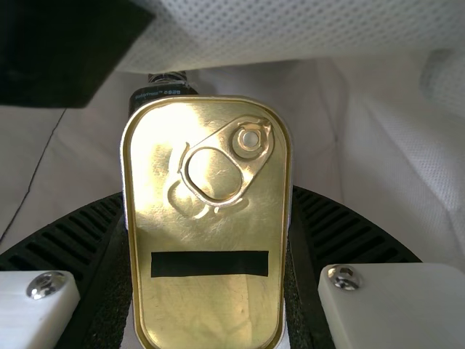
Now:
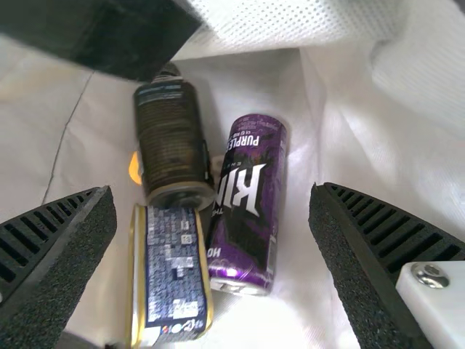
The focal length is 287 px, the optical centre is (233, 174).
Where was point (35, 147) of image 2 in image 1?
[20, 155]
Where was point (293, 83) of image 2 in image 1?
[303, 83]
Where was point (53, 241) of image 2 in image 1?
on the gripper
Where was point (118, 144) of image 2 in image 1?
[110, 152]
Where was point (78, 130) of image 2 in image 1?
[67, 136]
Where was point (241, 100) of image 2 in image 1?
hidden
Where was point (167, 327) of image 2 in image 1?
out of view
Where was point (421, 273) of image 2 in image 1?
on the gripper
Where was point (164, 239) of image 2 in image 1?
hidden
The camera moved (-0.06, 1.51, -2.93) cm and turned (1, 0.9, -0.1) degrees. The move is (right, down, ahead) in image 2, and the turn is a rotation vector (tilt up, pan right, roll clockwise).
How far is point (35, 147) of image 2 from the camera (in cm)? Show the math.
Same point in image 1: (20, 155)
Lens distortion: small
Without the rotation = (20, 155) rotated by (-1, -0.9, 0.1) degrees = (13, 159)
Disparity in x = 13 - 35 = -22 px
Pixels from centre = 13 - 233 = -220 px
Depth = (focal length * move right - pixels from centre * move ahead) / disparity = (287 * (-0.06) - (-220) * (-2.93)) / (-22) = (-17.22 - 644.6) / (-22) = -661.82 / (-22) = 30.1 cm
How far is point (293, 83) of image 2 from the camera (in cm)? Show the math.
Same point in image 1: (303, 83)
Lens distortion: small
Without the rotation = (303, 83) rotated by (-1, -0.9, 0.1) degrees = (298, 89)
Disparity in y = 89 - 83 = 6 px, too small to triangulate
Depth ~ 35.3 cm
